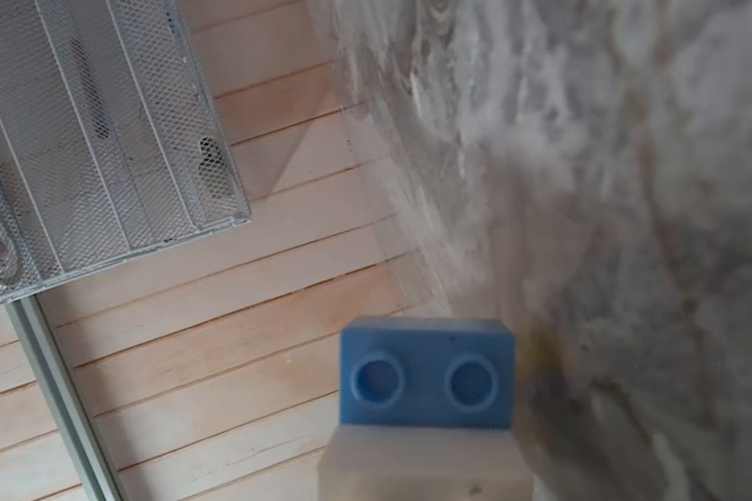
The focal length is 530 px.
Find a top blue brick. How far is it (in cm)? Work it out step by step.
Location: (423, 371)
Endpoints: (339, 370), (513, 374)
Span in pixels = sqrt((513 - 339)**2 + (374 - 370)**2) = 174 px
Real span ~ 3.1 cm
Depth = focal length * real span / span in pixels = 530 * 3.1 / 174 = 9.4 cm
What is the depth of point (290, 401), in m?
0.702
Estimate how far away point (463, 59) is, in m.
0.095
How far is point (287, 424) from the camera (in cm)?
70.6
